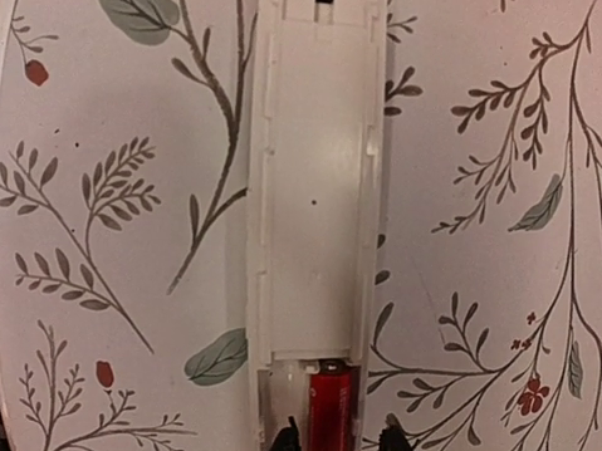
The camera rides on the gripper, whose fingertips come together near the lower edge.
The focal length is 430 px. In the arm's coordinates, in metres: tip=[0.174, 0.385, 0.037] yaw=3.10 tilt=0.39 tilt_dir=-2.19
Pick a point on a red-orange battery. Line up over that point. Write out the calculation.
Red-orange battery: pixel (329, 386)
Going straight down, the gripper lands at: (334, 429)
Gap right in the picture ≈ -0.002 m
Gap up in the picture ≈ 0.013 m
Picture right, in the arm's axes = (cos(yaw), sin(yaw)) = (cos(3.10), sin(3.10)) = (-0.999, 0.042)
Picture up, in the arm's axes = (-sin(yaw), cos(yaw)) = (-0.042, -0.999)
Move = gap right * picture right + gap up * picture up = -0.002 * (-0.999, 0.042) + 0.013 * (-0.042, -0.999) = (0.001, -0.013) m
Target = tip + move = (0.174, 0.385) + (0.001, -0.013) = (0.175, 0.372) m
Length of the move = sqrt(0.001^2 + (-0.013)^2) = 0.013 m
Lined up before moving (within 0.02 m)? 0.013 < 0.02, so yes
